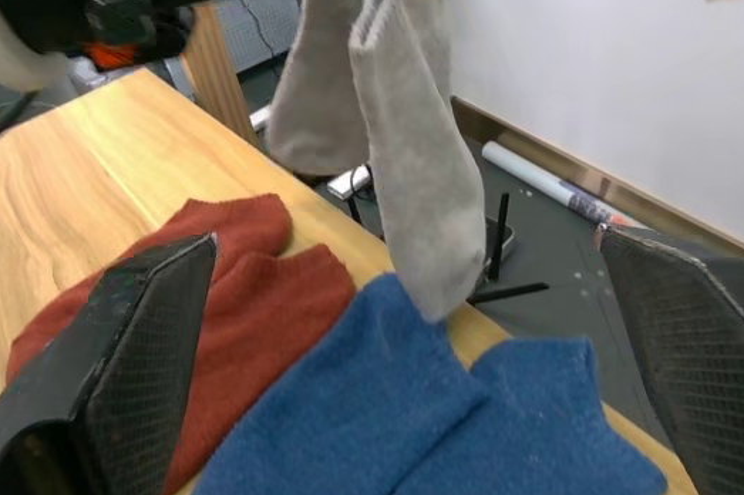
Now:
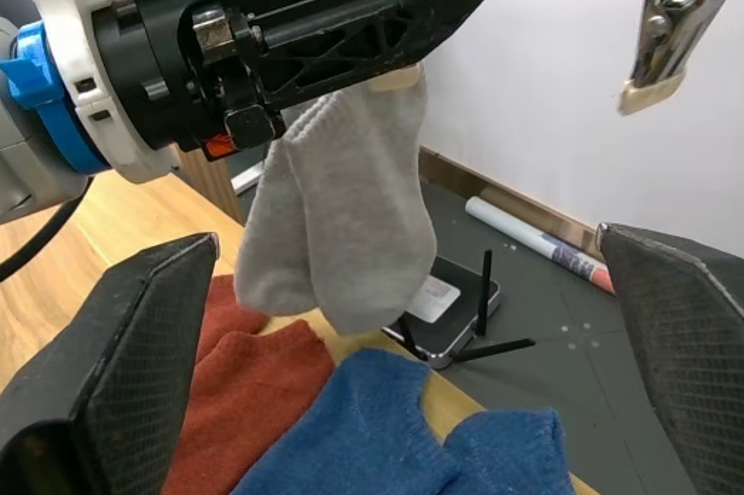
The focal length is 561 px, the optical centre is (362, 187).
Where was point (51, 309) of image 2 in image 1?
[65, 230]
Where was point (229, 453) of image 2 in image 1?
[248, 371]
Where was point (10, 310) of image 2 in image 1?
[24, 230]
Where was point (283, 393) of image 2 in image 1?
[303, 315]
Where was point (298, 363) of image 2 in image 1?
[318, 286]
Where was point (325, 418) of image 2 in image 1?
[346, 341]
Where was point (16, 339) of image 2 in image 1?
[30, 258]
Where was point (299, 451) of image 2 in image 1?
[320, 372]
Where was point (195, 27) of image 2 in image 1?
moved
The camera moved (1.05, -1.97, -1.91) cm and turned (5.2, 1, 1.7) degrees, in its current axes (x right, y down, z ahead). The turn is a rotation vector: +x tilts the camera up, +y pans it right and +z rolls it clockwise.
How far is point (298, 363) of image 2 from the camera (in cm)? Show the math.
In image 1: (318, 286)
Lens distortion: small
With the camera's turn undone = (318, 286) rotated by (-5.2, -1, -1.7) degrees = (311, 341)
Shift in y = 341 − 363 = -22 px
Pixels from centre = 341 − 187 = 154 px
Depth = (focal length × move down − pixels from centre × move ahead) ÷ shift = (561 × (-1.97) − 154 × (-1.91)) ÷ (-22) = (-1105.17 − (-294.14)) ÷ (-22) = -811.03 ÷ (-22) = 36.9 cm
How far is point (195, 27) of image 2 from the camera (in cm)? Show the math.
In image 1: it moved, so can't triangulate
Estimated depth ≈ 16.1 cm
